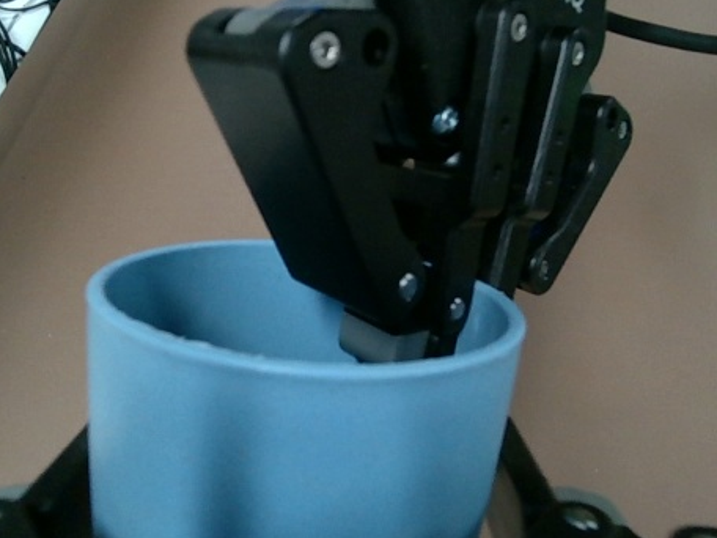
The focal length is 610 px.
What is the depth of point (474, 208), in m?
0.138
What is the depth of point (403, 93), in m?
0.134
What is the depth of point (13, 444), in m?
0.480
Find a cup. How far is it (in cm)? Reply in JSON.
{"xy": [294, 444], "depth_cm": 9.5}
